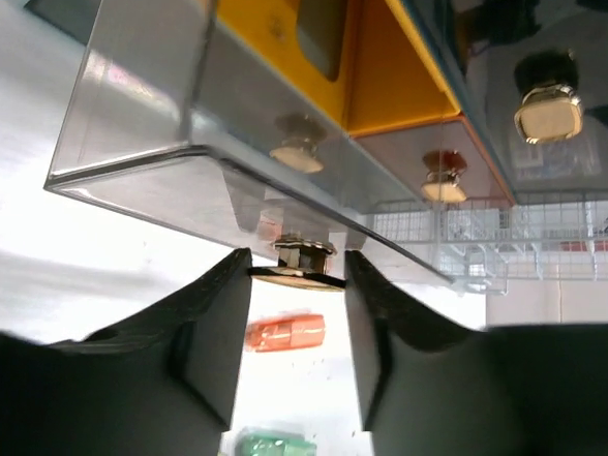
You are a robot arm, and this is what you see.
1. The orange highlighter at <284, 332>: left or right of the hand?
left
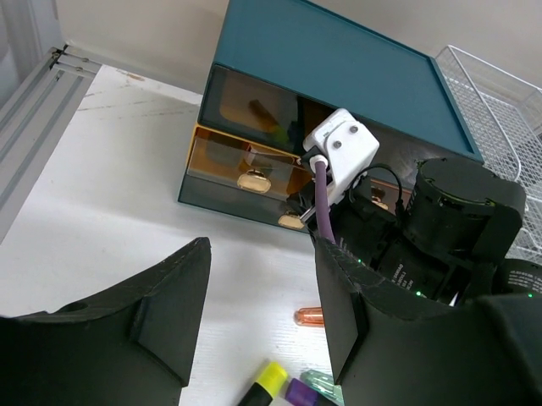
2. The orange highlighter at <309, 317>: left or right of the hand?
right
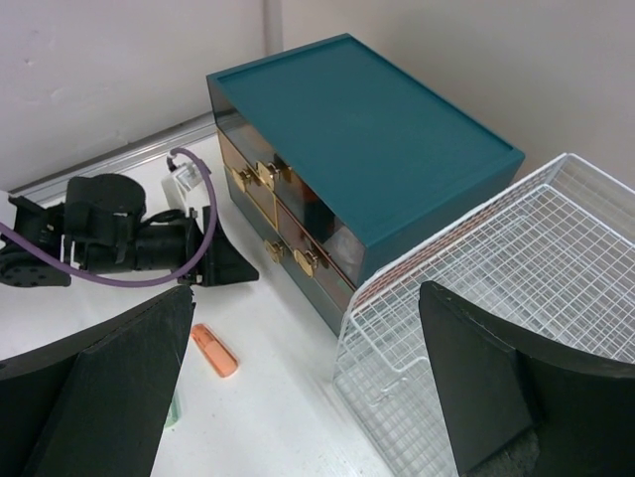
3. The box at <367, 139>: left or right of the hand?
right
